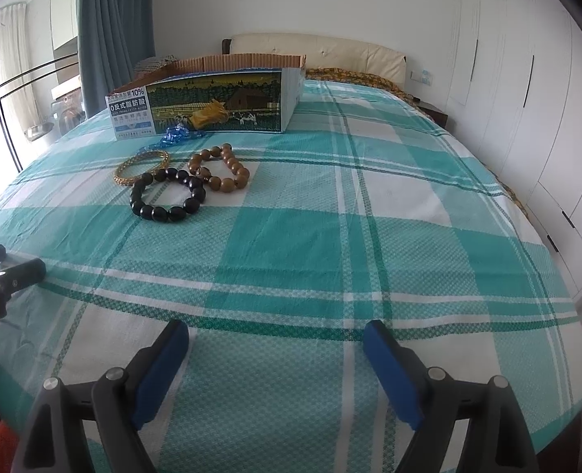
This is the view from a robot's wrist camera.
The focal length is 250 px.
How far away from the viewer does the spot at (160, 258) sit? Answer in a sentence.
The camera sees the spot at (160, 258) at a depth of 144 mm.
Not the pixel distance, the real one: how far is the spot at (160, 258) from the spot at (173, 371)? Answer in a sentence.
As the crow flies, the spot at (160, 258) to the spot at (173, 371) is 82 mm.
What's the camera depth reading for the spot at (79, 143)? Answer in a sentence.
The depth of the spot at (79, 143) is 331 mm.
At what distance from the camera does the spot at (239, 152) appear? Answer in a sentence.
The spot at (239, 152) has a depth from the camera of 252 mm.
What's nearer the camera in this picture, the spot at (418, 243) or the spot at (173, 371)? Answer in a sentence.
Of the spot at (418, 243) and the spot at (173, 371), the camera is closer to the spot at (173, 371).
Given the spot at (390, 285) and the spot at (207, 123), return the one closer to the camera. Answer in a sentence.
Between the spot at (390, 285) and the spot at (207, 123), the one closer to the camera is the spot at (390, 285).
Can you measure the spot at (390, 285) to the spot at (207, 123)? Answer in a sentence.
Measured in 3D, the distance from the spot at (390, 285) to the spot at (207, 123) is 288 mm.
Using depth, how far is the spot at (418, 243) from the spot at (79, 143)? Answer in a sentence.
The straight-line distance between the spot at (418, 243) and the spot at (79, 143) is 556 mm.
